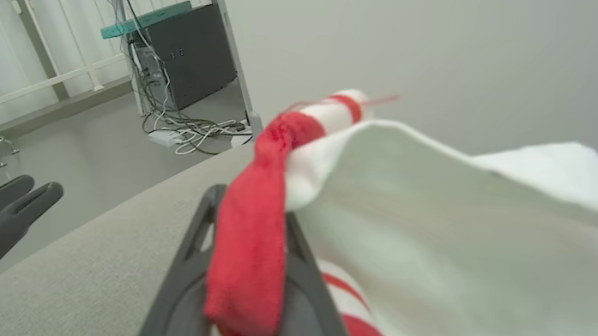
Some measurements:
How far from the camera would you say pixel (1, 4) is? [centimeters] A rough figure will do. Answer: 232
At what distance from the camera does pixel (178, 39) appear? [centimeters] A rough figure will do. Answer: 201
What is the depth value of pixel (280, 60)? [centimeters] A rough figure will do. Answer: 95
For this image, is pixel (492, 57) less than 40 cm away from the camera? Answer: No.
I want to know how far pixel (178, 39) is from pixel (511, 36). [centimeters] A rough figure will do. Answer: 173
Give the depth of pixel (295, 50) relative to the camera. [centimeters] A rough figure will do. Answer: 90
